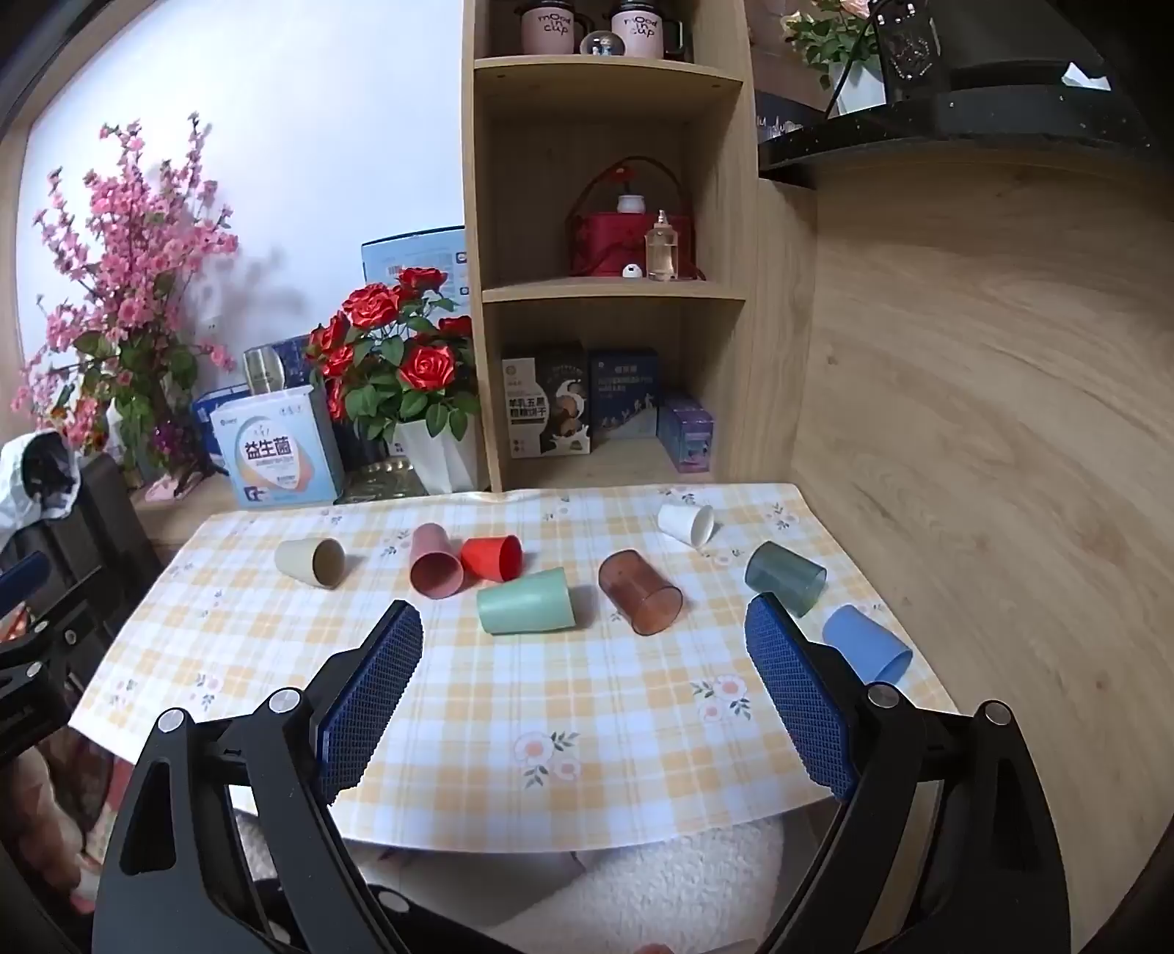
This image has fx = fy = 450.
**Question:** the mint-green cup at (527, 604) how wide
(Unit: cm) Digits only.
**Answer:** 6.4

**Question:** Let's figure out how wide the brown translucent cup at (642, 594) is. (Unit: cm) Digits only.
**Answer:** 6.2

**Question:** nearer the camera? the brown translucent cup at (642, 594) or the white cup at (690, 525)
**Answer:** brown translucent cup

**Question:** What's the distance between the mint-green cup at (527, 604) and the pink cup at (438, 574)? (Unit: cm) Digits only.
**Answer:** 16.9

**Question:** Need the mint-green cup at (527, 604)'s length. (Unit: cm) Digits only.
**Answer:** 10.4

